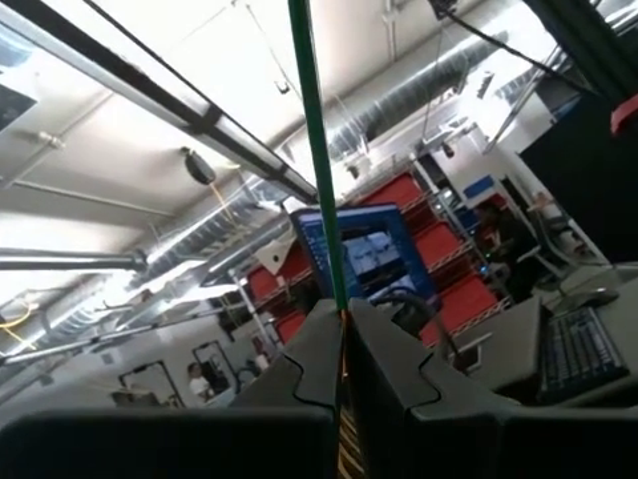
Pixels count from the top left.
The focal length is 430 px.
<question>whats closer to the camera point x=489, y=162 or point x=524, y=35</question>
<answer>point x=524, y=35</answer>
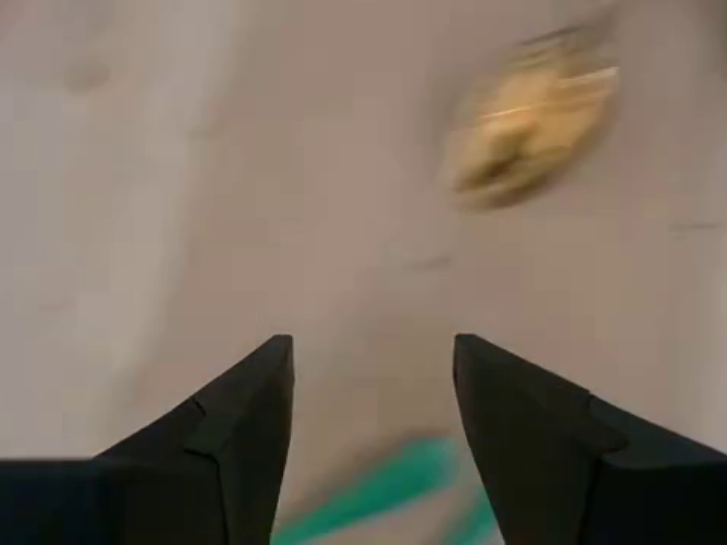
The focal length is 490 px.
<question>whats closer to the camera point x=523, y=411 or point x=155, y=132</question>
<answer>point x=523, y=411</answer>
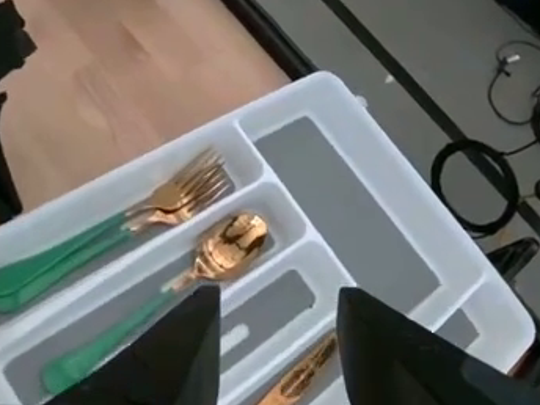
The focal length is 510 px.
<question>whats closer to the camera point x=363, y=401 or point x=479, y=66</question>
<answer>point x=363, y=401</answer>
